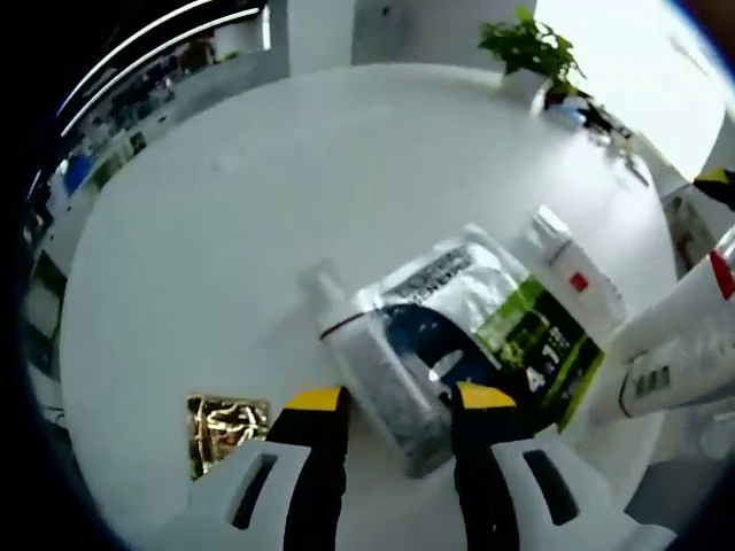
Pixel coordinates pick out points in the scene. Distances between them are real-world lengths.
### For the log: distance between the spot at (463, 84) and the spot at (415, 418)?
~33.6 in

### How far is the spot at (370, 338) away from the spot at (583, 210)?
~12.4 in

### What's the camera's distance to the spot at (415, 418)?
~3.9 in

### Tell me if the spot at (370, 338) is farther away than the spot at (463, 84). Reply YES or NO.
NO

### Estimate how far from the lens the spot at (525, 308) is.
~6.0 in

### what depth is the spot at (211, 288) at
~5.9 in

